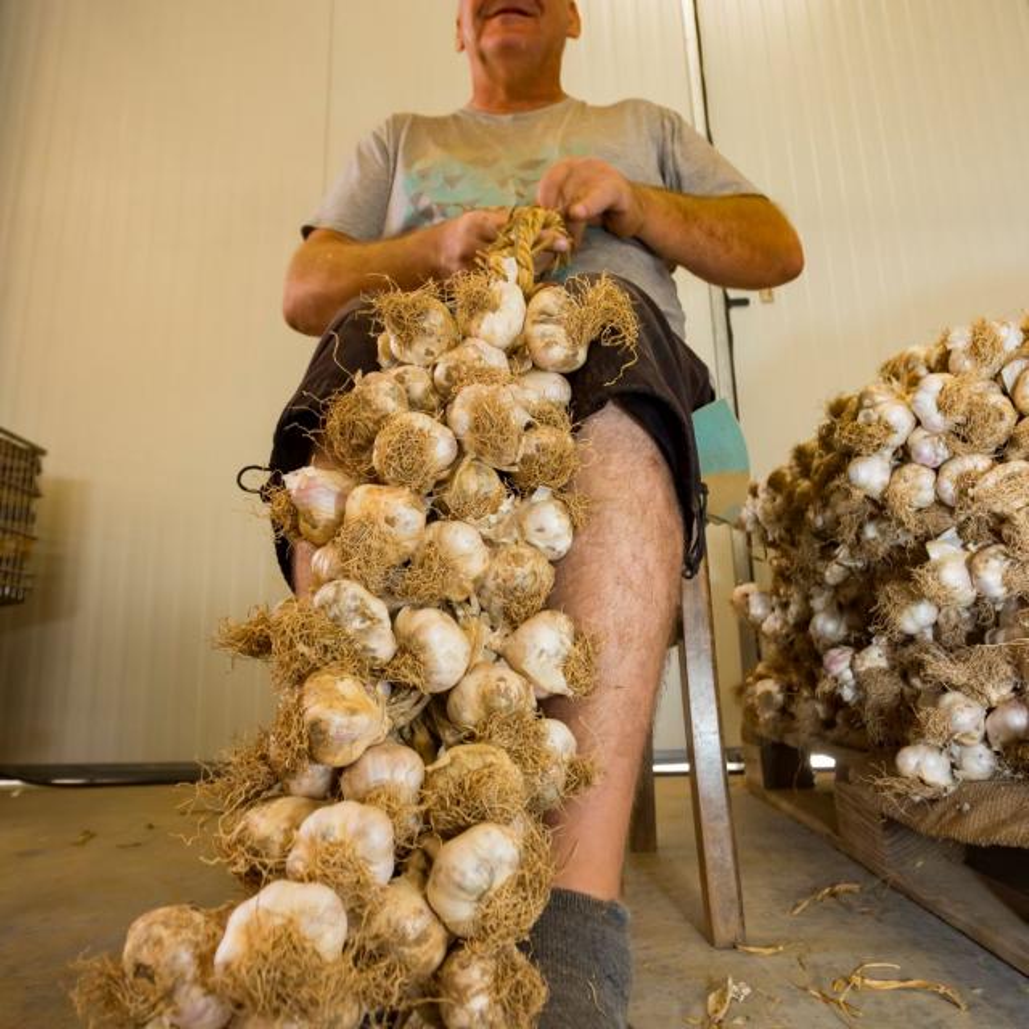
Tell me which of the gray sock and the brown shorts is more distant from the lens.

The brown shorts.

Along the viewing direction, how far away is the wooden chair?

Approximately 1246 millimeters.

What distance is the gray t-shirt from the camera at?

Approximately 1341 millimeters.

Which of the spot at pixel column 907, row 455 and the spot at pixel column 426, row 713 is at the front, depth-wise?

The spot at pixel column 426, row 713.

